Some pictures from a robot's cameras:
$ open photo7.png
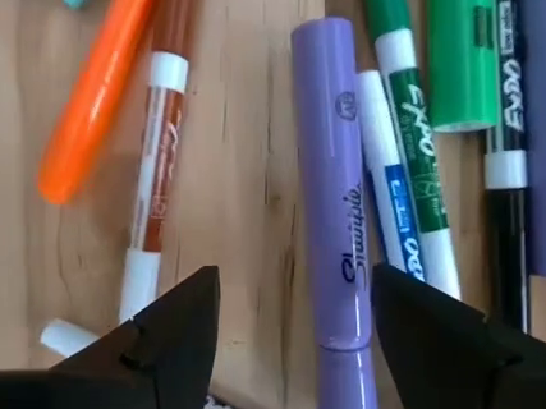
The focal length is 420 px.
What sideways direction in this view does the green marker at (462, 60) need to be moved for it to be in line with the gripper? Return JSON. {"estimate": "left"}
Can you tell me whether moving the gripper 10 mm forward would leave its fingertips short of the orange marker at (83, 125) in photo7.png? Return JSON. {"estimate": true}
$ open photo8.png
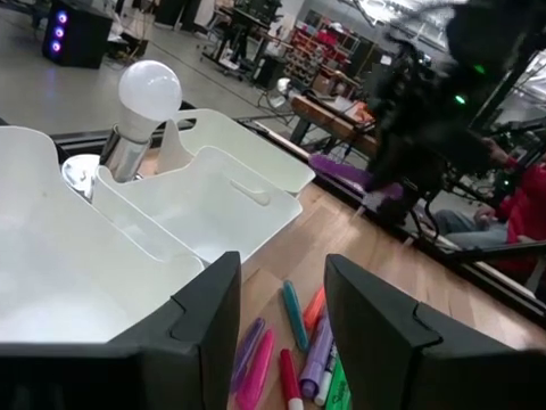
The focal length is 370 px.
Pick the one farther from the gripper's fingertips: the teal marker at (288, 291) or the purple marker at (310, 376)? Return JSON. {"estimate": "teal marker"}
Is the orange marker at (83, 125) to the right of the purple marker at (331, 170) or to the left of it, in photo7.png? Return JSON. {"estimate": "left"}
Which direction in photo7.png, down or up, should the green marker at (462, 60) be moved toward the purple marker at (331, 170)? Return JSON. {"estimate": "down"}
